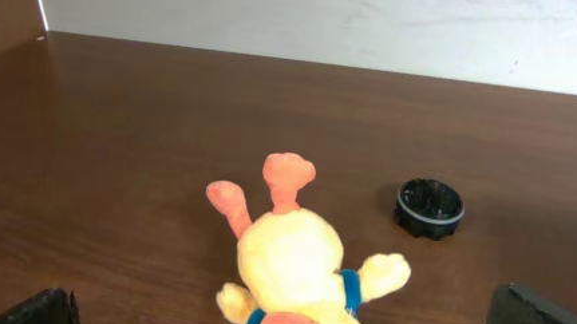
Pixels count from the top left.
Suppose the yellow plush duck and the small black round cap at (431, 209) switched positions. On which side of the small black round cap at (431, 209) would the yellow plush duck then be, left or right?
Answer: right
If a lamp at the camera lit two equally pale objects, which would get less light, the small black round cap at (431, 209) or the yellow plush duck?
Answer: the small black round cap
If the small black round cap at (431, 209) were turned to face away from the yellow plush duck, which way would it face in the image, right or left?
Answer: right
If the photo is cropped starting at the upper edge, would the small black round cap at (431, 209) be removed before the yellow plush duck?
Answer: yes
